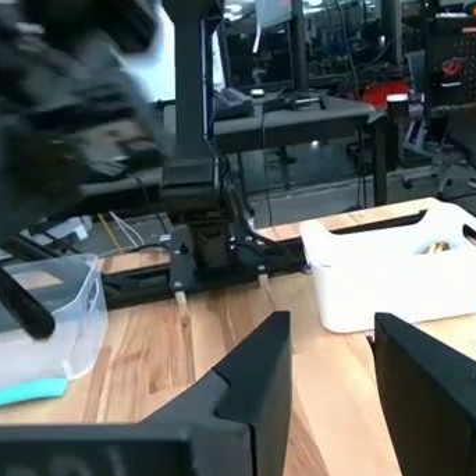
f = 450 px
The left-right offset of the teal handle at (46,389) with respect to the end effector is 0.244 m left.
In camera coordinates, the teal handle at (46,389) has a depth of 0.419 m.
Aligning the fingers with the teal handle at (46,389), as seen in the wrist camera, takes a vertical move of 0.214 m down.
